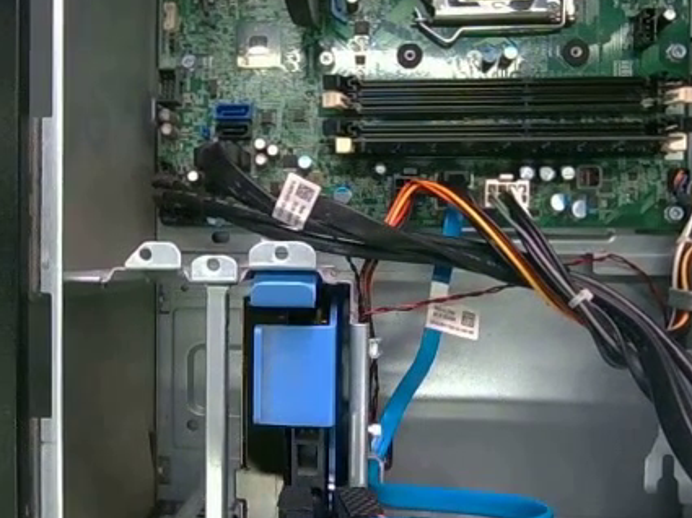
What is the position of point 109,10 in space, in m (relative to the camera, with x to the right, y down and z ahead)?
(-0.091, -0.096, 0.242)

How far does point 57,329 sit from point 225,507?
0.216 ft

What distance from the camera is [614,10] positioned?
0.31 m

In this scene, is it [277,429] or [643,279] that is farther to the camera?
[643,279]

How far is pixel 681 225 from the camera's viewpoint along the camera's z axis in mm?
305

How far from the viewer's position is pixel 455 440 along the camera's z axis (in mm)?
325

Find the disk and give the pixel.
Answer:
(295,365)

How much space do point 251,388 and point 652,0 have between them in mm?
262

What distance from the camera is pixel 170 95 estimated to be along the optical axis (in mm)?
304

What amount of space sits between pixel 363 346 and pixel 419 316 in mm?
146

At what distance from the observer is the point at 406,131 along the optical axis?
0.30 meters

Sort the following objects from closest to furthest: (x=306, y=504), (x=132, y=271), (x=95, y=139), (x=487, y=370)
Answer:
(x=306, y=504) → (x=132, y=271) → (x=95, y=139) → (x=487, y=370)

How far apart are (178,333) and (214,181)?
0.10 m

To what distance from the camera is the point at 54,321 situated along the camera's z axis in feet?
0.52

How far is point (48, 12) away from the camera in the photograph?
0.517 feet

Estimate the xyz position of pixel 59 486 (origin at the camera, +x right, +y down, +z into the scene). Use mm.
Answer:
(-74, 59, 158)

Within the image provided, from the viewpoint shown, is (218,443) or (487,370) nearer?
(218,443)

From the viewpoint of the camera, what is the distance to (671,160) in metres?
0.31
